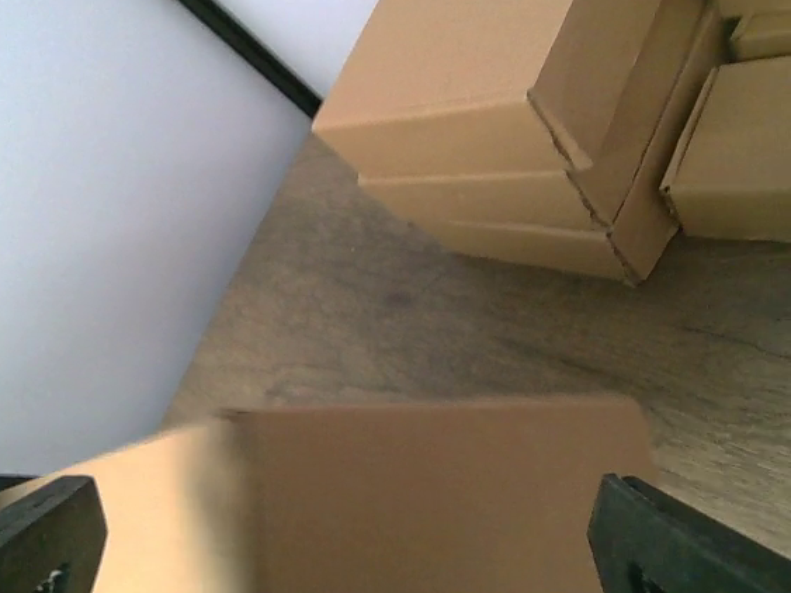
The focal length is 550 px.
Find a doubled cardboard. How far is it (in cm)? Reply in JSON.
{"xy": [580, 198], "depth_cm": 31.9}
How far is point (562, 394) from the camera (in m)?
0.38
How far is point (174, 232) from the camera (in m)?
0.80
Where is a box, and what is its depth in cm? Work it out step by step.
Location: (727, 183)
Edges: (727, 65), (727, 238)
Span in the image = 238 − 65 = 173 px
Real span ≈ 10.7 cm
Distance from the camera = focal length × real span ÷ span in the image = 550 × 10.7 ÷ 173 = 34.0 cm
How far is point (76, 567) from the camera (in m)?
0.09
